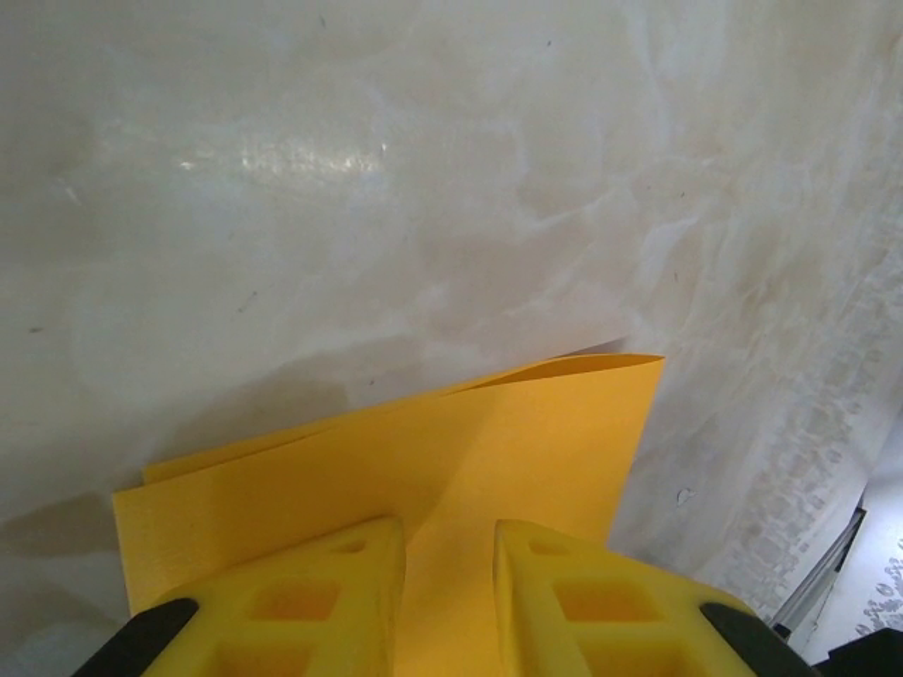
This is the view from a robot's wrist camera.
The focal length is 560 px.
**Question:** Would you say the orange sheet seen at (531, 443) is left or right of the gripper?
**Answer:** right

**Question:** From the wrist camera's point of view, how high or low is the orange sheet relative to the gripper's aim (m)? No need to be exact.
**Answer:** Target offset 0.01 meters up.

